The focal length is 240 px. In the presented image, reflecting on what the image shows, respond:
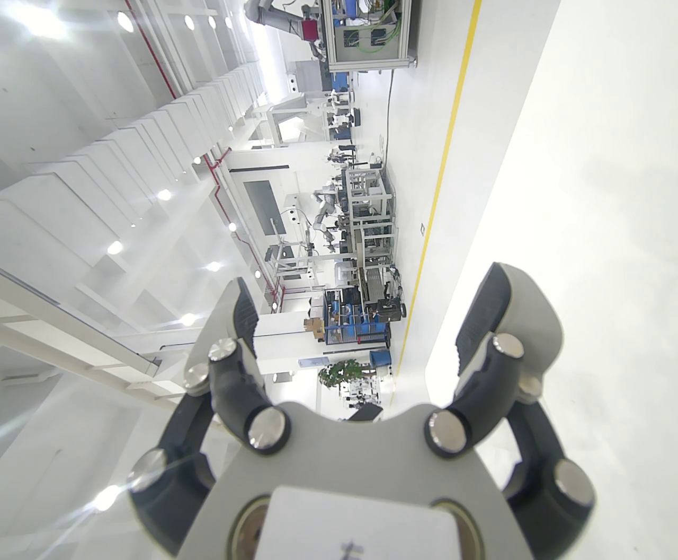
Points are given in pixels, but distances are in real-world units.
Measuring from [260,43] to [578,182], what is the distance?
7.84 metres

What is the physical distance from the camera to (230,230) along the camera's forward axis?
5.91 metres

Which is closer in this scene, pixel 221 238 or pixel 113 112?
pixel 113 112

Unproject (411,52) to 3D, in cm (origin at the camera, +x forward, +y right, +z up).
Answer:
(257.1, 57.2, 228.1)

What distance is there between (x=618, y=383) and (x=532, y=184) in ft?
0.70

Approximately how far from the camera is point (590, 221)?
216 mm

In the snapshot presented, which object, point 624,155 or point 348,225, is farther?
point 348,225

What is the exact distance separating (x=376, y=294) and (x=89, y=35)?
215.99 inches

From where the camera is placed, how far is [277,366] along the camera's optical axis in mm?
5606

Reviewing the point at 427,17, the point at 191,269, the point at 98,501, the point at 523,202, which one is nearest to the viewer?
the point at 523,202

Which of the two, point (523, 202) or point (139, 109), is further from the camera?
point (139, 109)

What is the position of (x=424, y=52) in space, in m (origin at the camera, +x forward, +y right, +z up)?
(2.297, 0.634, 2.037)

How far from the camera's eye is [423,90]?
2420 millimetres

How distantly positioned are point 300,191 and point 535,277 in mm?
6499

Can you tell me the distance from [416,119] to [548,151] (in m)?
2.87

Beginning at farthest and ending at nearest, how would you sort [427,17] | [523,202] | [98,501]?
[98,501] → [427,17] → [523,202]

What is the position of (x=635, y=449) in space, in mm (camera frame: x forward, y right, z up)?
(192, 228, -155)

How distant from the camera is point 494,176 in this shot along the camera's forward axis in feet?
4.73

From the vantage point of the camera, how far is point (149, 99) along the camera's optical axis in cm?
390.0

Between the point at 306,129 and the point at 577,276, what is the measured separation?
686.0 cm

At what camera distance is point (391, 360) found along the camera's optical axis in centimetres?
533.0

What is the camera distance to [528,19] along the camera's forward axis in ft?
3.62

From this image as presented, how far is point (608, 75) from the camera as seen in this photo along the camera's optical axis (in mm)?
189
